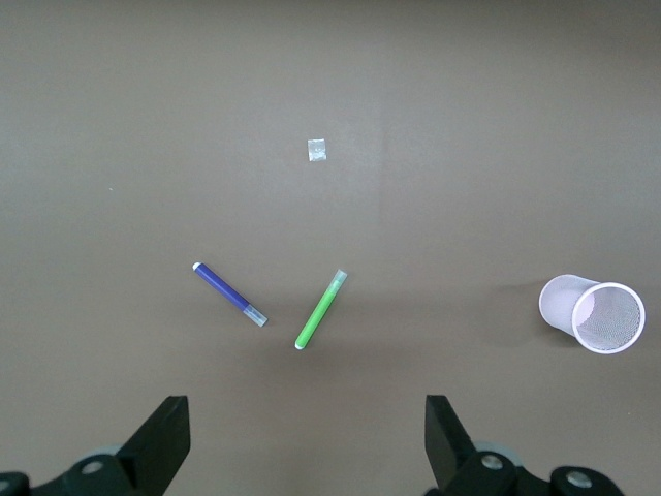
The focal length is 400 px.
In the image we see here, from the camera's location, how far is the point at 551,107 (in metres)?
0.56

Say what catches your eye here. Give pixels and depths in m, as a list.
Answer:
- purple pen [229, 292]: 0.582 m
- green pen [321, 310]: 0.581 m
- small pale scrap [319, 150]: 0.566 m
- holder [591, 312]: 0.561 m

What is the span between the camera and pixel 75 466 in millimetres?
105

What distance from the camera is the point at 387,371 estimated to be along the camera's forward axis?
599mm

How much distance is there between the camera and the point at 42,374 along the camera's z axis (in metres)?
0.61

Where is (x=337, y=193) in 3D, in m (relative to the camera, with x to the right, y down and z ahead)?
(0.005, -0.084, 0.573)

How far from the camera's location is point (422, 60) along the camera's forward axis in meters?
0.55

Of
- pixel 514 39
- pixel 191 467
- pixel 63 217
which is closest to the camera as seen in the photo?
pixel 514 39

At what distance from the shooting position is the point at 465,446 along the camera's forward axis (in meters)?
0.12

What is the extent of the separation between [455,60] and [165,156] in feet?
1.41

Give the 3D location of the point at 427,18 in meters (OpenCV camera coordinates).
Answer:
(0.128, -0.321, 0.545)

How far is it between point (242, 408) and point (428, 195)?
1.386ft

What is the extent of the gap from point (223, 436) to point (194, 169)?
1.330 feet

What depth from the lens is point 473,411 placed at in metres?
0.60

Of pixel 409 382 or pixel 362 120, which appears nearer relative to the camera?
pixel 362 120

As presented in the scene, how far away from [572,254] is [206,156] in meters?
0.55

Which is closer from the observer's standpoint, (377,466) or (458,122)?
(458,122)

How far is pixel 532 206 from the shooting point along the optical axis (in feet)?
1.87
